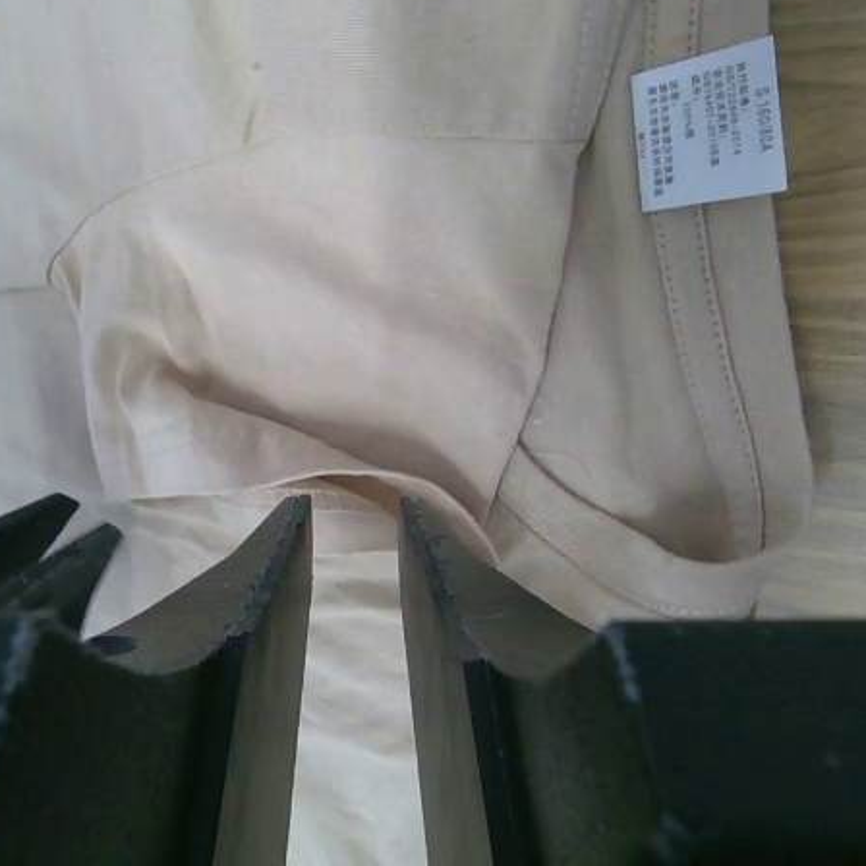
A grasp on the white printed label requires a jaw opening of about 0.03 metres.
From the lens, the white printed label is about 0.17 metres away.
